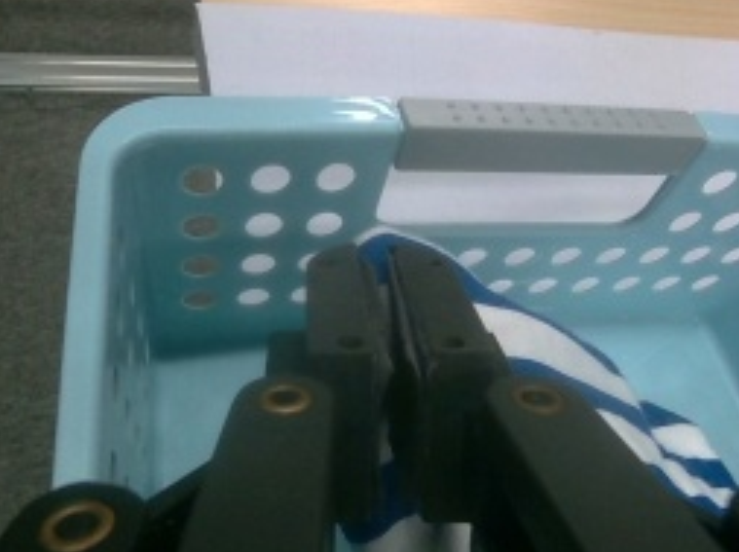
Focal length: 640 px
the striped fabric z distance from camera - 11 cm
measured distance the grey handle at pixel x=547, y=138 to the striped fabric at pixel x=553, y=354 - 6 cm
